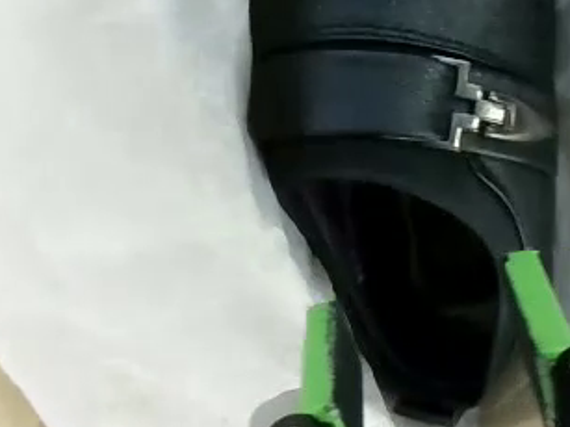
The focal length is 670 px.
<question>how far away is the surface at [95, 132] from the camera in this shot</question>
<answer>Maybe 17.4 cm.</answer>
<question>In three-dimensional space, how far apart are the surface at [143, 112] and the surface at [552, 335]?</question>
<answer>I get 10.8 cm.</answer>
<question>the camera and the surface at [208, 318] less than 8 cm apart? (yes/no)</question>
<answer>No.</answer>
